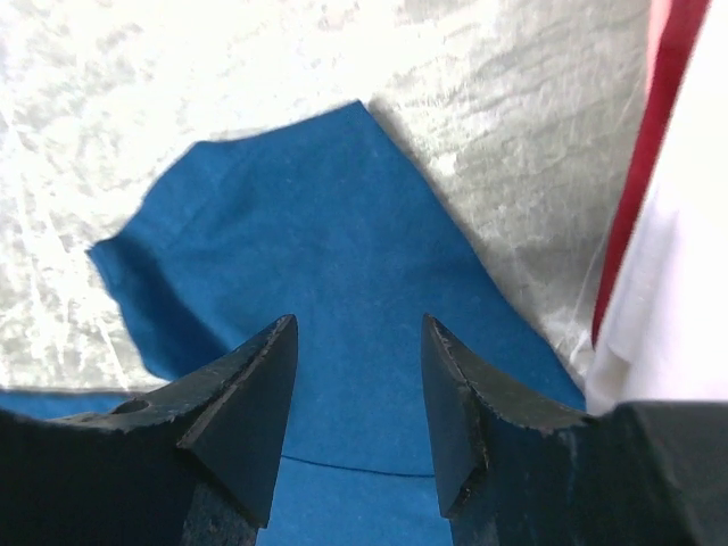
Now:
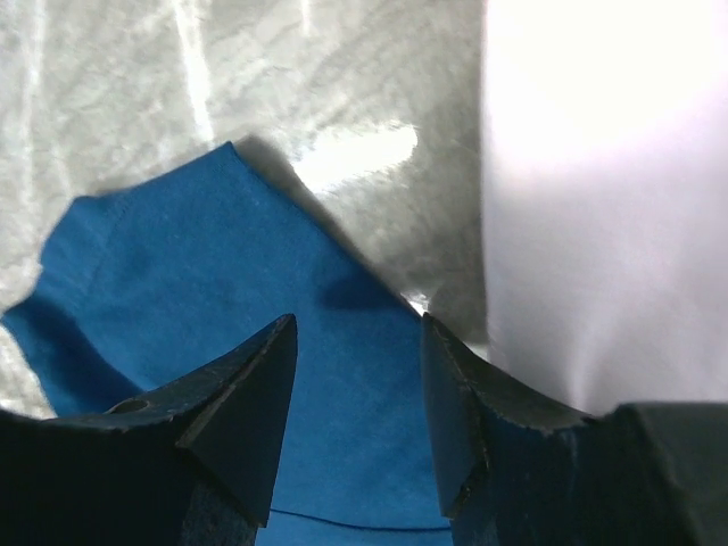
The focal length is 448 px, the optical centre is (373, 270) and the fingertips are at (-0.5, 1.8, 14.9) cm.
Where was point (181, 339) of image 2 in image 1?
[265, 280]
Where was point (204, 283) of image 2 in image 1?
[300, 229]
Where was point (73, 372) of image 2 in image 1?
[153, 304]
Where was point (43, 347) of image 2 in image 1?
[129, 278]
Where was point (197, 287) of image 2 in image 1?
[292, 232]
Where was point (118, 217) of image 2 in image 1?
[241, 158]
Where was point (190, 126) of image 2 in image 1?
[346, 87]
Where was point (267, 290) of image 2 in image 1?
[360, 238]
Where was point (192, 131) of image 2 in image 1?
[344, 87]
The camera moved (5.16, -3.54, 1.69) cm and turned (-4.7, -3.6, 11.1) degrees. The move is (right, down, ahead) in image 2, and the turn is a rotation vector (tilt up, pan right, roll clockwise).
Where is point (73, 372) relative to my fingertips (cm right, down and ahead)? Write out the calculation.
In image 1: (153, 304)
Lens distortion: small
Corrected for the turn = (153, 304) rotated by (4.7, 3.6, -11.1) degrees = (195, 305)
Disparity in x = 195 - 73 = 122 px
Pixels from centre = 195 - 373 = -178 px
Depth = (focal length × move right - pixels from centre × move ahead) / disparity = (448 × 5.16 - (-178) × 1.69) / 122 = (2311.68 - (-300.82)) / 122 = 2612.5 / 122 = 21.4 cm
Right of the camera ≈ -14.5 cm
Down from the camera ≈ 4.9 cm
Offset = (right, down, depth) - fingertips = (-14.5, 4.9, 21.4) - (-0.5, 1.8, 14.9) = (-14.0, 3.1, 6.5) cm
Would closing now pinch that exact spot? no
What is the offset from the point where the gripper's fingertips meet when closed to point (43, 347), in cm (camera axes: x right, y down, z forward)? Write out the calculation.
In image 1: (129, 278)
Lens distortion: small
Corrected for the turn = (129, 278) rotated by (4.7, 3.6, -11.1) degrees = (167, 284)
Disparity in x = 167 - 43 = 124 px
Pixels from centre = 167 - 373 = -206 px
Depth = (focal length × move right - pixels from centre × move ahead) / disparity = (448 × 5.16 - (-206) × 1.69) / 124 = (2311.68 - (-348.14)) / 124 = 2659.82 / 124 = 21.5 cm
Right of the camera ≈ -16.0 cm
Down from the camera ≈ 3.7 cm
Offset = (right, down, depth) - fingertips = (-16.0, 3.7, 21.5) - (-0.5, 1.8, 14.9) = (-15.5, 1.9, 6.6) cm
Would closing now pinch that exact spot? no
